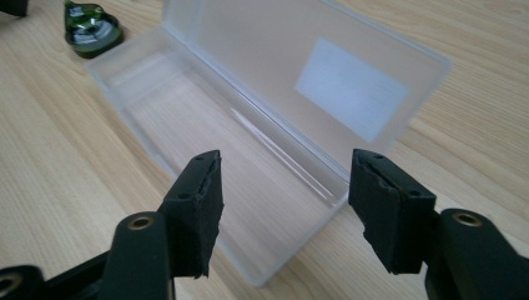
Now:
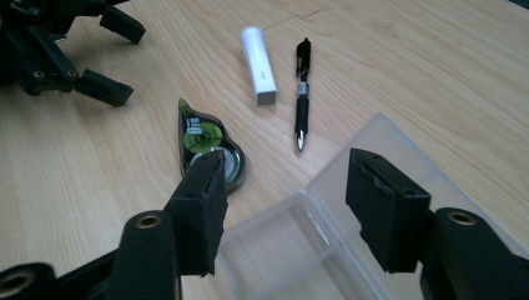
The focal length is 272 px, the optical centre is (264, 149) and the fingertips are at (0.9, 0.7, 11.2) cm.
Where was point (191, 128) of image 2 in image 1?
[74, 13]
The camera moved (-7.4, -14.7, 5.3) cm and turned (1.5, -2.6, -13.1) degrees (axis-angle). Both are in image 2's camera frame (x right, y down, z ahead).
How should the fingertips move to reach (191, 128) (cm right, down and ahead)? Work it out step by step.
Match in image 1: (74, 13)
Lens distortion: small
Without the rotation = (74, 13) rotated by (-1.5, 2.6, 13.1) degrees = (127, -11)
Shift in y = -11 − 128 = -139 px
Pixels from centre = -11 − 149 = -160 px
Depth = (focal length × move down − pixels from centre × move ahead) ÷ shift = (272 × (-14.7) − (-160) × 5.3) ÷ (-139) = (-3998.4 − (-848)) ÷ (-139) = -3150.4 ÷ (-139) = 22.7 cm
Right of the camera = (x − centre x) × depth ÷ focal length = (191 − 264) × 22.7 ÷ 272 = -6.1 cm
Down from the camera = (y − centre y) × depth ÷ focal length = (128 − 149) × 22.7 ÷ 272 = -1.8 cm
From the fingertips = (right, down, depth) − fingertips = (-6.1, -1.8, 22.7) − (0.9, 0.7, 11.2) = (-7.0, -2.5, 11.5) cm
Between the fingers? no
